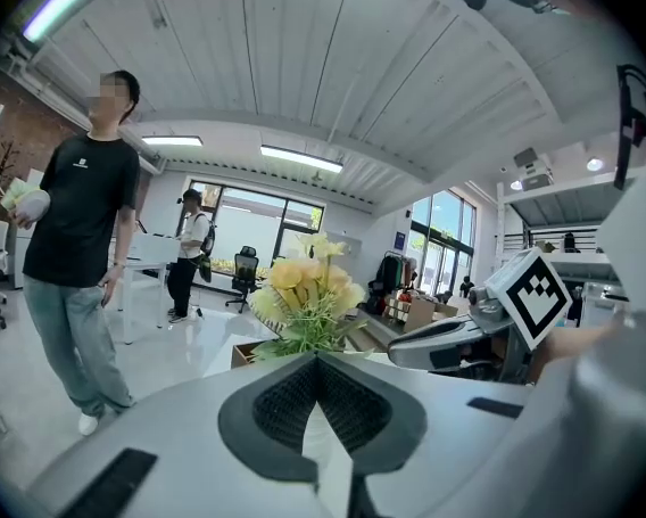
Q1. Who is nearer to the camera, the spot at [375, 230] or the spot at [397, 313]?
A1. I'd say the spot at [397, 313].

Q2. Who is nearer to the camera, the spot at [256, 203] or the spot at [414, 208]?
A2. I'd say the spot at [256, 203].

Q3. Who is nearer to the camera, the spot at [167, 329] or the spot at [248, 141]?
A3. I'd say the spot at [167, 329].

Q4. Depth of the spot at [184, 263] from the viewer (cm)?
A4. Close to 170 cm.

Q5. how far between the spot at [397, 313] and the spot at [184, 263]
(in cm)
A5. About 356 cm.

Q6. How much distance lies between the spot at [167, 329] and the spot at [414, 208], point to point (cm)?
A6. Approximately 591 cm.

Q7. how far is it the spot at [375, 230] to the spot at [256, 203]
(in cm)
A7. Approximately 300 cm.

